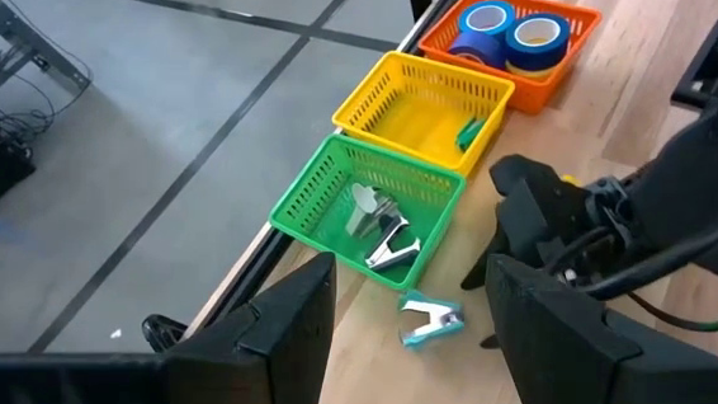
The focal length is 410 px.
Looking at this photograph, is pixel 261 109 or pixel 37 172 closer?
pixel 261 109

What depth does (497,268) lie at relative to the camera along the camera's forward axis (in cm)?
9.7

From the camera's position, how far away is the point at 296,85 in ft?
6.37

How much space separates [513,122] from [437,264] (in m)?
0.18

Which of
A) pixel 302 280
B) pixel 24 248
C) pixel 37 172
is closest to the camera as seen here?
pixel 302 280

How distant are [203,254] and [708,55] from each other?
1.60 m

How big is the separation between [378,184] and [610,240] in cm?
23.9

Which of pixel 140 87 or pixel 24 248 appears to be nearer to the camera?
pixel 24 248

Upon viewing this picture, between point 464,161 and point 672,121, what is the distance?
8.24 inches

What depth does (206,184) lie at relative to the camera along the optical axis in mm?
1780

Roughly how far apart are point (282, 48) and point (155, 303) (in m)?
1.36

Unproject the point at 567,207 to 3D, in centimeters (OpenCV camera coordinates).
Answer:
(12.0, 0.3, 23.0)

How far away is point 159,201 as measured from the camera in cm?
181.5

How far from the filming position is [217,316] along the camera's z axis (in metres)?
0.40

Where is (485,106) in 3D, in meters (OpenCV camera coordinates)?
(0.131, -0.099, 0.423)

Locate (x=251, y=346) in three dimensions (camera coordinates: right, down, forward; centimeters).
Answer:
(-1.6, 2.1, 6.1)

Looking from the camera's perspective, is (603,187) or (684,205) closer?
(684,205)

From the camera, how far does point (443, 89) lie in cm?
44.6

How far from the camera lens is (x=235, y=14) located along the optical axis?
2.47 m

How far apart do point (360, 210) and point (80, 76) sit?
9.260ft

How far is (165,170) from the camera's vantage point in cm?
191.5

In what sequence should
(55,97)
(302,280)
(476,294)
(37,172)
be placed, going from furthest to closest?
1. (55,97)
2. (37,172)
3. (476,294)
4. (302,280)

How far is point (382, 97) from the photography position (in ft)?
1.55
